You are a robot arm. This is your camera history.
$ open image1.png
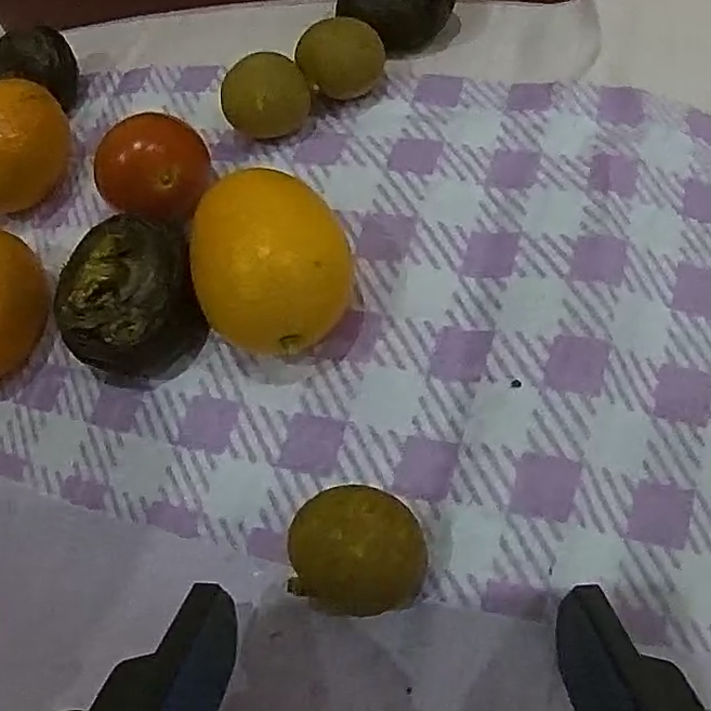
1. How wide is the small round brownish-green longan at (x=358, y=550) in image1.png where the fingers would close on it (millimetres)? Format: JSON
{"answer_mm": 26}
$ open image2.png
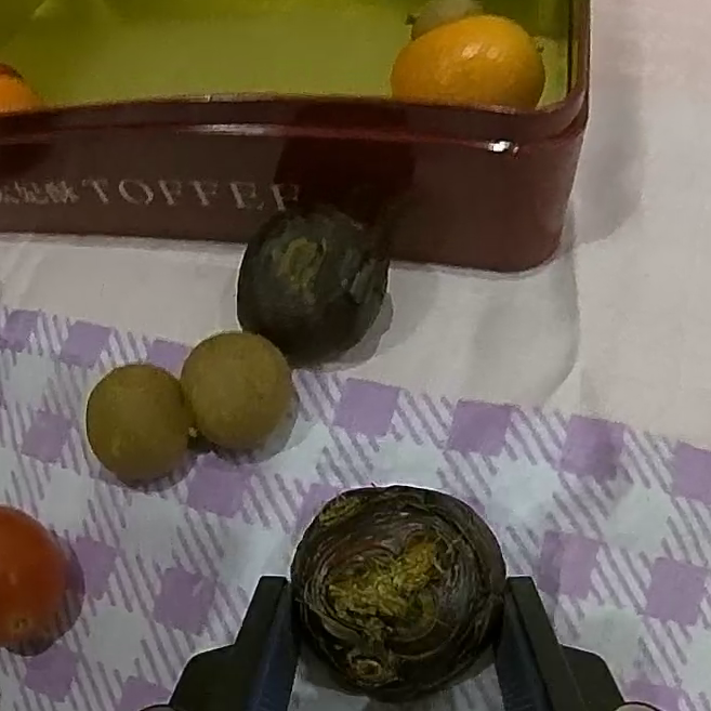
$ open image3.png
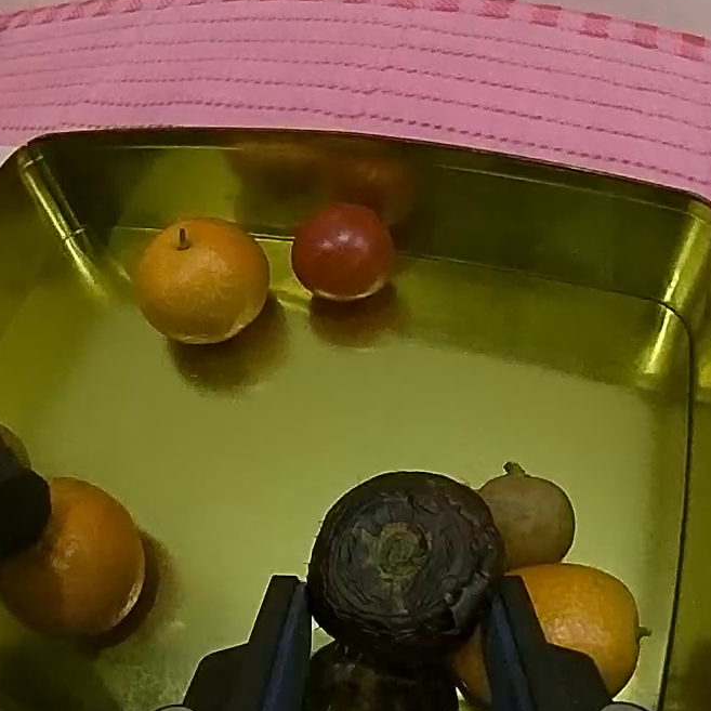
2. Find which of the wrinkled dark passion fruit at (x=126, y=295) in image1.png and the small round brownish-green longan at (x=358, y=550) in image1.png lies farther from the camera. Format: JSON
{"answer": "wrinkled dark passion fruit"}
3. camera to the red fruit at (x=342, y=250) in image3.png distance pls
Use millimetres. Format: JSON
{"answer_mm": 191}
